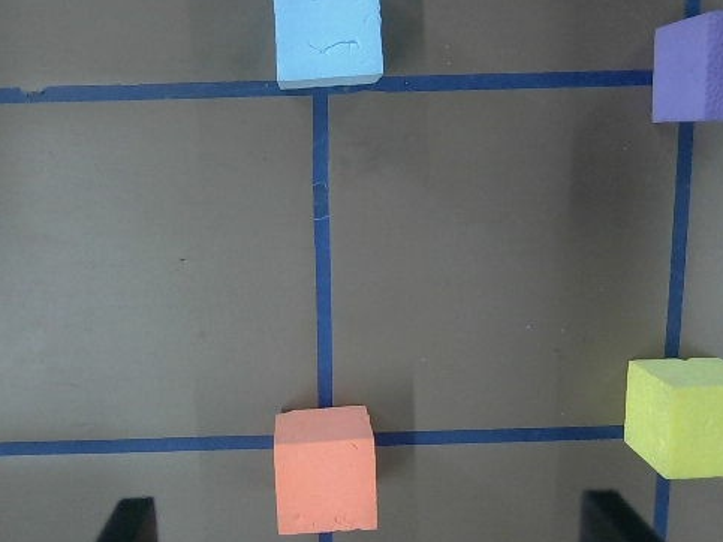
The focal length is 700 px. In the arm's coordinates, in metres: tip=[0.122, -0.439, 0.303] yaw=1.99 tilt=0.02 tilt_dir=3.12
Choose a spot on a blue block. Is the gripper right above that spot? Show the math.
Blue block: at (328, 3)
Going straight down, the gripper lands at: (329, 302)
Error right in the picture ≈ 0.001 m
Error up in the picture ≈ 0.175 m
Picture right, in the arm's axes = (cos(yaw), sin(yaw)) = (cos(1.99), sin(1.99)) = (-0.407, 0.913)
Picture up, in the arm's axes = (-sin(yaw), cos(yaw)) = (-0.913, -0.407)
Move = error right · picture right + error up · picture up = 0.001 · (-0.407, 0.913) + 0.175 · (-0.913, -0.407) = (-0.160, -0.070) m
Target = tip + move = (0.122, -0.439) + (-0.160, -0.070) = (-0.038, -0.509) m
Length of the move = √((-0.160)² + (-0.070)²) = 0.175 m
Lined up (within 0.02 m)? 0.175 ≥ 0.02, so no
